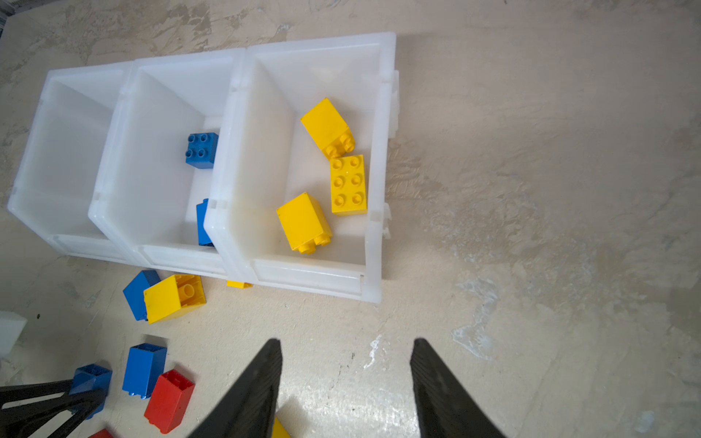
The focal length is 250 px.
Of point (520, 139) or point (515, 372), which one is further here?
point (520, 139)

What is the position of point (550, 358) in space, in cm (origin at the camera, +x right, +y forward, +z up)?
(15.3, 18.6, -10.1)

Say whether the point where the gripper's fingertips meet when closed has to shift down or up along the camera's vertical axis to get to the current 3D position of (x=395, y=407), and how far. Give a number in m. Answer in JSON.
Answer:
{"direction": "down", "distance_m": 0.098}

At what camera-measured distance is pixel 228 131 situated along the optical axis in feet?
0.629

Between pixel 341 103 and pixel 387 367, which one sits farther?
pixel 341 103

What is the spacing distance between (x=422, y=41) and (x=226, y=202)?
241 millimetres

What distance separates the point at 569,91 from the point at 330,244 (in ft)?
0.804

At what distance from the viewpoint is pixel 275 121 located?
229 mm

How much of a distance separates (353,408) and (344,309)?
0.076 meters

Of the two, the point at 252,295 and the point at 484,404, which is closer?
the point at 484,404

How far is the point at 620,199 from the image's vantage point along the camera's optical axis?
19.2 cm

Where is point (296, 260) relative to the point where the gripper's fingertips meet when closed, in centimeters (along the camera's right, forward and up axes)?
(-4.1, 11.2, 1.5)

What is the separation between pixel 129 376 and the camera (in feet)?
0.822

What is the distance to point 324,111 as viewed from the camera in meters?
0.225

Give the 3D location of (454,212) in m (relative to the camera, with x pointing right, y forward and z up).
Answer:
(0.095, 0.218, 0.002)

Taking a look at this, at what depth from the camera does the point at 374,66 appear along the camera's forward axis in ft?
0.629

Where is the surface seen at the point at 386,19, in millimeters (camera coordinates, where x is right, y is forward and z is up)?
(43, 268, 199)

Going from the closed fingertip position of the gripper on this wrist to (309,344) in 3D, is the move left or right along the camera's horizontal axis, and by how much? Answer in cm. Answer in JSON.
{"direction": "left", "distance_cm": 3.3}

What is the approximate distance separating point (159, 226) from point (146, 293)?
0.204ft

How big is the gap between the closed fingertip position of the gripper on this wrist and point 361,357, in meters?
0.140

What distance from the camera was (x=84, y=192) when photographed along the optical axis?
0.288 metres

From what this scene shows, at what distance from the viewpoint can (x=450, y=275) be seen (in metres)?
0.211

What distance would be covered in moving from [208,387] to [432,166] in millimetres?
297

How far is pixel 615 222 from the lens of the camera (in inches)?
7.50

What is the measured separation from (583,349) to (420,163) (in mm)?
181
